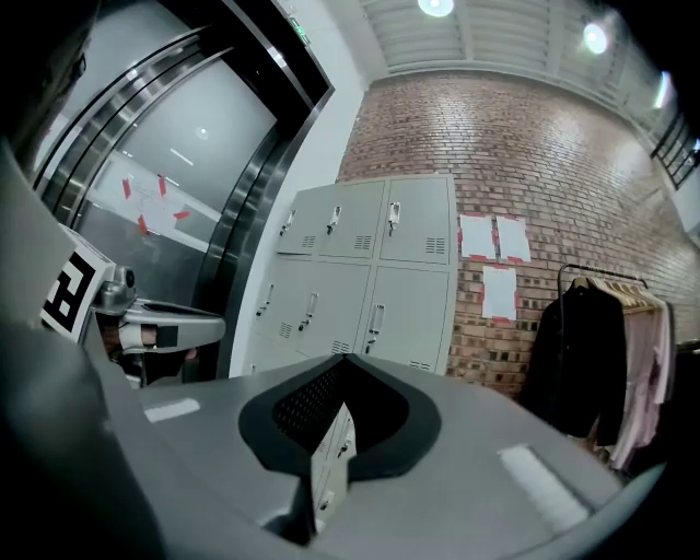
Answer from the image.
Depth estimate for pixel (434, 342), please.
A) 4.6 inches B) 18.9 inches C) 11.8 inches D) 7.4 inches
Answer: B
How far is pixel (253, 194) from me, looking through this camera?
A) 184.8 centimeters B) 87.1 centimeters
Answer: B
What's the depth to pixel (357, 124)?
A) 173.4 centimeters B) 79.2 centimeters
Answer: A
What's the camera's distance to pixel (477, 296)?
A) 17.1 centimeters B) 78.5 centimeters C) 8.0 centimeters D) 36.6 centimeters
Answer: B
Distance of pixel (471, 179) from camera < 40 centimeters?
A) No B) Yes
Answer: A
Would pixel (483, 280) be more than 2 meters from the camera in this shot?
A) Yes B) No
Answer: B
